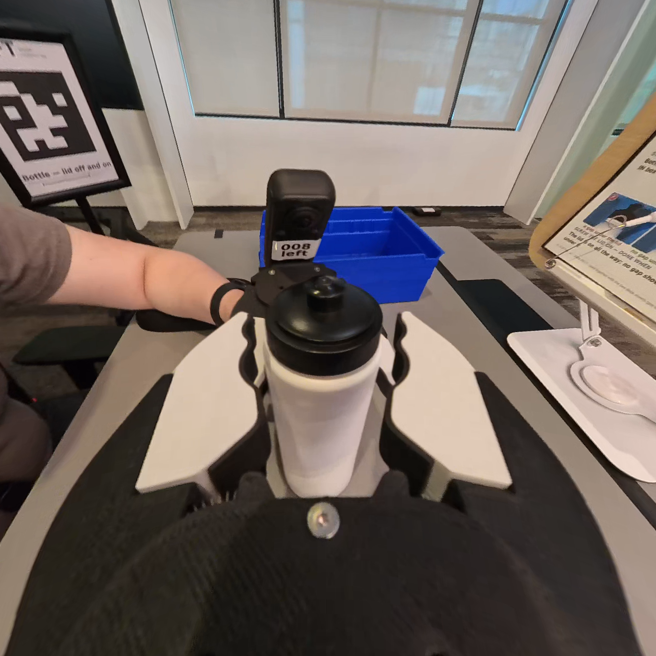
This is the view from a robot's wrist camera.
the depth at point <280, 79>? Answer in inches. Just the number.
87.0

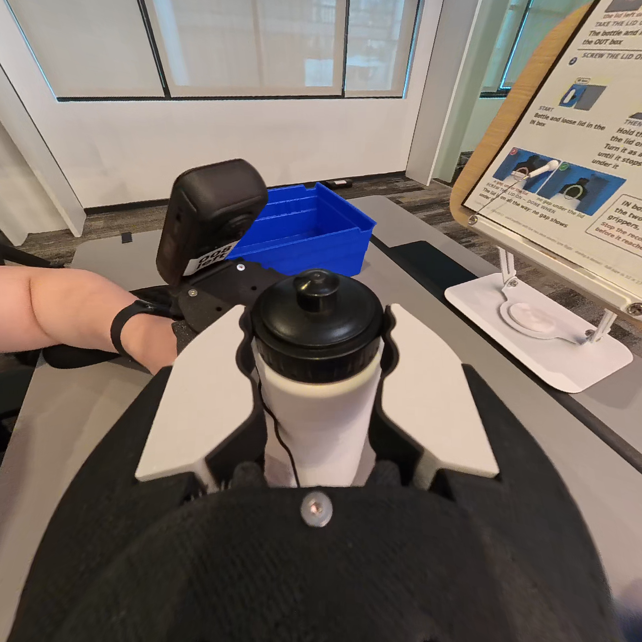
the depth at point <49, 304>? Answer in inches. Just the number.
12.1

